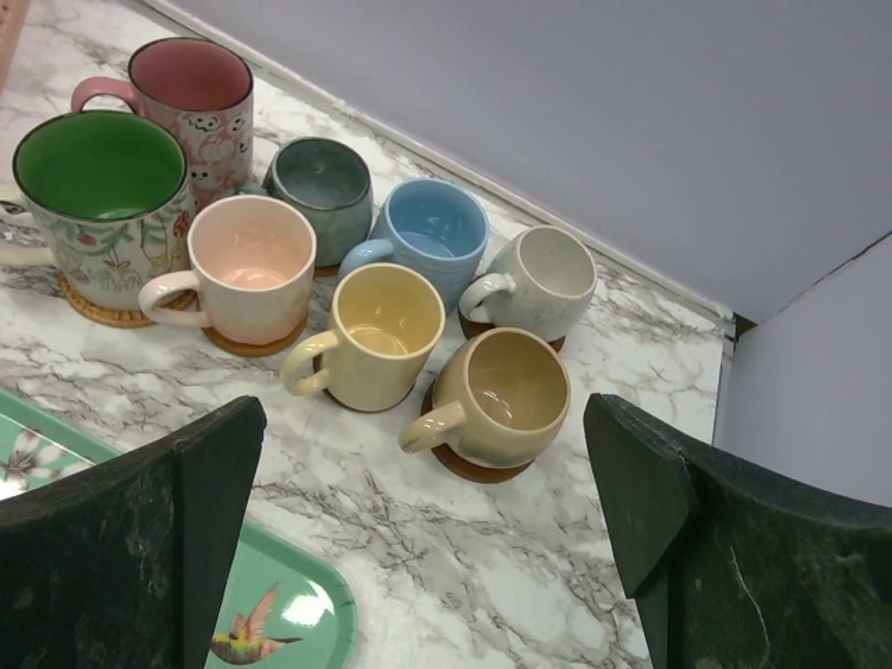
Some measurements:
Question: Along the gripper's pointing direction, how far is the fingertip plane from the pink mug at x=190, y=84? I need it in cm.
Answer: ~36.0 cm

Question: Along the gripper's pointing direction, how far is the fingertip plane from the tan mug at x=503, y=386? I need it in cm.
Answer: ~17.9 cm

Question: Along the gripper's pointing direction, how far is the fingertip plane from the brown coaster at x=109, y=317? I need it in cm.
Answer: ~20.6 cm

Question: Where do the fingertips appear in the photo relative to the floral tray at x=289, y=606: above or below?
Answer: above

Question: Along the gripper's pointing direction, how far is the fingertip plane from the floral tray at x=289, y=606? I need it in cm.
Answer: ~1.5 cm

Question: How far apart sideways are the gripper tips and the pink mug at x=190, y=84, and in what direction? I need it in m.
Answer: 0.197 m to the left

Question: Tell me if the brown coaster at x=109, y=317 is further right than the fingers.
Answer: no

